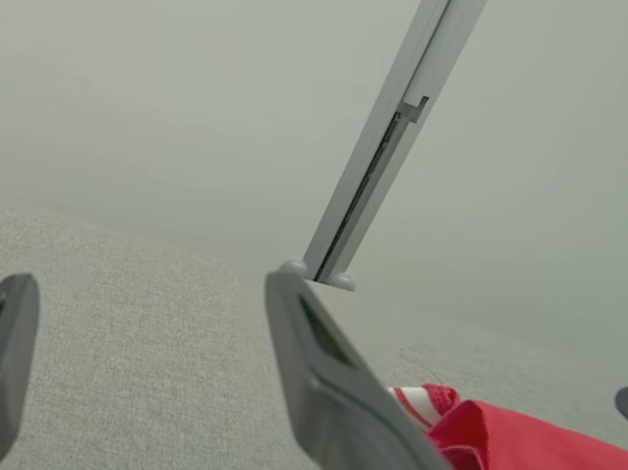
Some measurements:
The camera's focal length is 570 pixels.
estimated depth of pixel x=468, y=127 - 791 mm
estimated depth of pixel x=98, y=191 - 726 mm
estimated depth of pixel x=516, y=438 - 276 mm
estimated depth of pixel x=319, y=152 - 767 mm
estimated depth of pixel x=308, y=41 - 703 mm
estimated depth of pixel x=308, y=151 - 762 mm
